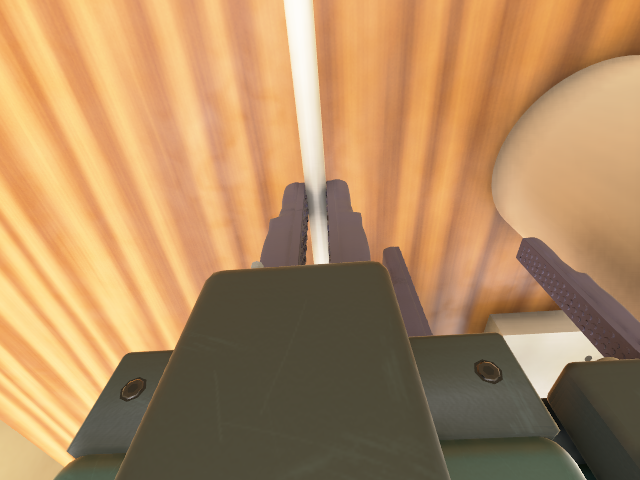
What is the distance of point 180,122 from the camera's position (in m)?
0.27

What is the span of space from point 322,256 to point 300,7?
0.380 ft

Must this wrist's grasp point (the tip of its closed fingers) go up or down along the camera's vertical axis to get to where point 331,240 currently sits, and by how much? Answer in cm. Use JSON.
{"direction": "down", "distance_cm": 2.5}

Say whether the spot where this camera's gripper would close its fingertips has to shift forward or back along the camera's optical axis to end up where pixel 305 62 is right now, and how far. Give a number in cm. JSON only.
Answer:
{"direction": "back", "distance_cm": 4.5}

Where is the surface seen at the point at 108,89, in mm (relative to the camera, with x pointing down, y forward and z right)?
(-126, 253, -177)

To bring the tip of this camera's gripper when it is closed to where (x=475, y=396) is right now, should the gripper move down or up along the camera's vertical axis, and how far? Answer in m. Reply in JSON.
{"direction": "down", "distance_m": 0.052}

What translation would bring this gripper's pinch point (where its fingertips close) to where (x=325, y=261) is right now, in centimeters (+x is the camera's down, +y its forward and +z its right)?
(3.7, 1.2, 0.5)

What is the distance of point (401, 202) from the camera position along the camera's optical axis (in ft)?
1.03

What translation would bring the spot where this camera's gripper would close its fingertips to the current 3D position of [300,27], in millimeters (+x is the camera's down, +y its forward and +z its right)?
(-56, -52, -6)

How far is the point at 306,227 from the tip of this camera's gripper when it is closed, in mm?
31

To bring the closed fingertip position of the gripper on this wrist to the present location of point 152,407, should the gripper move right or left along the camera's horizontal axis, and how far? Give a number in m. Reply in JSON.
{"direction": "left", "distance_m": 0.017}

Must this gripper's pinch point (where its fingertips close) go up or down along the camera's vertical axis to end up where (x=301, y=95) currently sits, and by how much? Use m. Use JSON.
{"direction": "up", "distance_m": 0.037}

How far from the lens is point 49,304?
0.39 m

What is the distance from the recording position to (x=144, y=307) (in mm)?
398

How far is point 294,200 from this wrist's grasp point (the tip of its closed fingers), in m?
0.03

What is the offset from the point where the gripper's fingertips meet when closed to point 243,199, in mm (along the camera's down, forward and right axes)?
(-17, 144, -77)

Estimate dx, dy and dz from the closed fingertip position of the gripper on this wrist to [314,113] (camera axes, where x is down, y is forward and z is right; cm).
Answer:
(-3.1, -3.4, -0.1)

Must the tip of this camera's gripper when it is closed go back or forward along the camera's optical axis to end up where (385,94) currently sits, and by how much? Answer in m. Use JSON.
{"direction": "forward", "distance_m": 0.089}
